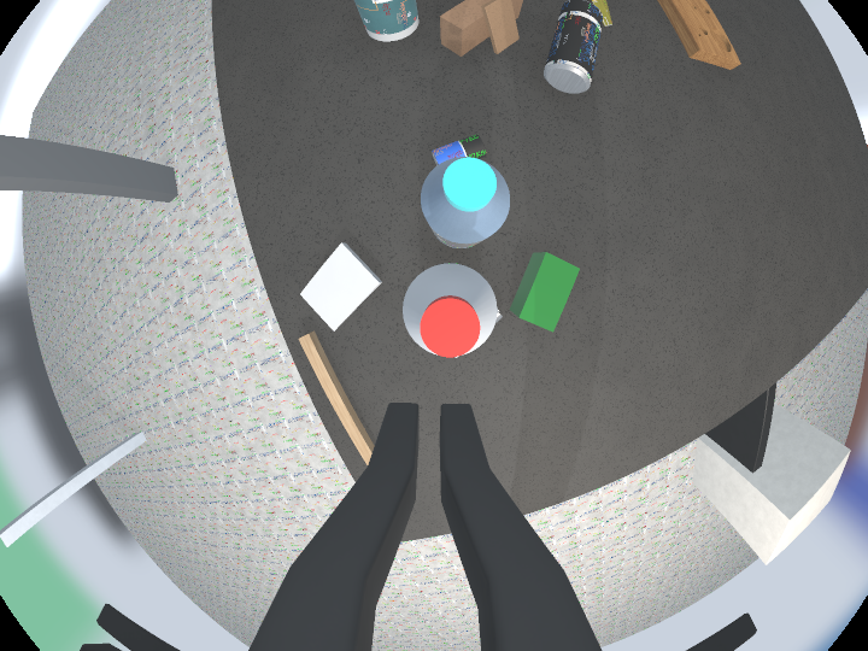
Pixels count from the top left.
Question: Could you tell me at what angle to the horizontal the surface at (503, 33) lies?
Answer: around 68 deg

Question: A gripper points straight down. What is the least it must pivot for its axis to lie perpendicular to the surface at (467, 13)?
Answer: around 0 deg

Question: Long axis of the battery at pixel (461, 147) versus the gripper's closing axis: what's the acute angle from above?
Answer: around 24 deg

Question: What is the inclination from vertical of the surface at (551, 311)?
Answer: around 90 deg

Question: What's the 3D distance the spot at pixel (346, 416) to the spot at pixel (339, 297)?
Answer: around 13.8 cm

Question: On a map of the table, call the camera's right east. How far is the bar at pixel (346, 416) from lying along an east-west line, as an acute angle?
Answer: around 67 deg

